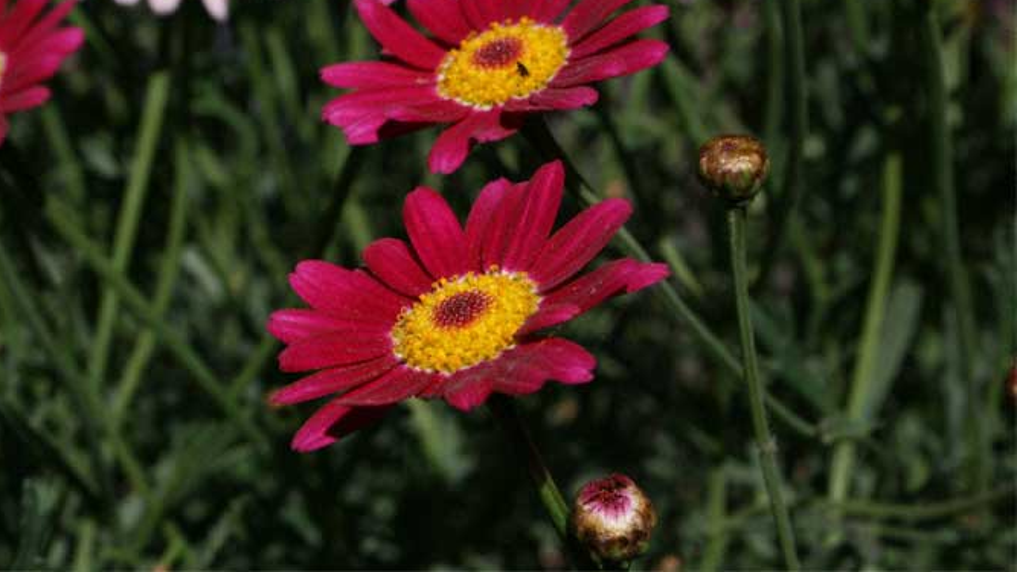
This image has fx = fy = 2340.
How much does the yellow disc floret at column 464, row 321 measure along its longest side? About 0.7 inches
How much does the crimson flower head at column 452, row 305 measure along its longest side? About 1.8 inches
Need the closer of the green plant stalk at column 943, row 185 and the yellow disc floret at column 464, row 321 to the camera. The yellow disc floret
